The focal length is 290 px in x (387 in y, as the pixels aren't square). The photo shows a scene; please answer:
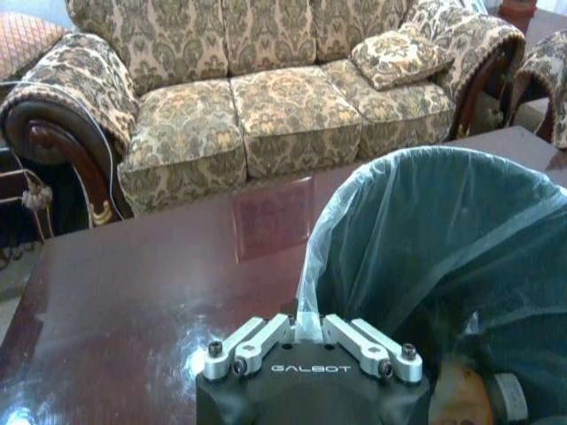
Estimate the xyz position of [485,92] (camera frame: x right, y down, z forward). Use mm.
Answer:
(1093, -505, 1573)

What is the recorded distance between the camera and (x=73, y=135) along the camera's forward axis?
43.45 inches

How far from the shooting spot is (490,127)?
5.392ft

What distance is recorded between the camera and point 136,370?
0.572 m

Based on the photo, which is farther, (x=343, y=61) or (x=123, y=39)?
(x=343, y=61)

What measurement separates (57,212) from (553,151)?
2023 mm

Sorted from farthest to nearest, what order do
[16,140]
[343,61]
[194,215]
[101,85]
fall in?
[343,61] > [101,85] > [16,140] > [194,215]

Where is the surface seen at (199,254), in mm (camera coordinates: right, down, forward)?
(-231, 78, 763)

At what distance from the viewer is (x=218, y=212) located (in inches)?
33.94

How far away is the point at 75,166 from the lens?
3.775 feet

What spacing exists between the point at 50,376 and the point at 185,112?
1015mm

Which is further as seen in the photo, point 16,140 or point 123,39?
point 123,39

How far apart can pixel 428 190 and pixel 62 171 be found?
4.679ft

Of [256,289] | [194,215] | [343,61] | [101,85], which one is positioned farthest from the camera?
[343,61]

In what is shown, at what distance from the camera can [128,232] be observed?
823 millimetres

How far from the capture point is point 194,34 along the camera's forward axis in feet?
5.135

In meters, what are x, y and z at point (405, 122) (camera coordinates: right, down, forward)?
(0.582, -0.342, 1.417)

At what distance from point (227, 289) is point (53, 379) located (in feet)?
1.177

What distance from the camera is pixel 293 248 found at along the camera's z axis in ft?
2.506

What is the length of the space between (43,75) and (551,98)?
2.174m

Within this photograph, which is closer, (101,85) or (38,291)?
(38,291)

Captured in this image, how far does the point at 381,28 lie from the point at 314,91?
2.160ft

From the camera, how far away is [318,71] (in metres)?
1.722
